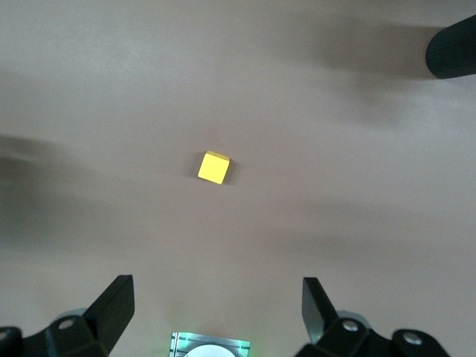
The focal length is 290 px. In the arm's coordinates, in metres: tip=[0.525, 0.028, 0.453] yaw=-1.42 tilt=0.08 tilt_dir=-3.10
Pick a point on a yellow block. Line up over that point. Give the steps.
Yellow block: pixel (216, 163)
Where the gripper would land: (234, 166)
Gap right in the image ≈ -0.035 m
Gap up in the image ≈ 0.012 m
Image right, in the arm's axes = (cos(yaw), sin(yaw)) = (cos(-1.42), sin(-1.42)) = (0.150, -0.989)
Image up, in the arm's axes = (-sin(yaw), cos(yaw)) = (0.989, 0.150)
Move = gap right × image right + gap up × image up = -0.035 × (0.150, -0.989) + 0.012 × (0.989, 0.150) = (0.007, 0.036) m
New position = tip + move = (0.525, 0.028) + (0.007, 0.036) = (0.532, 0.064) m
Length of the move = √(0.007² + 0.036²) = 0.037 m
Lined up to begin with (within 0.02 m)? 0.037 ≥ 0.02, so no
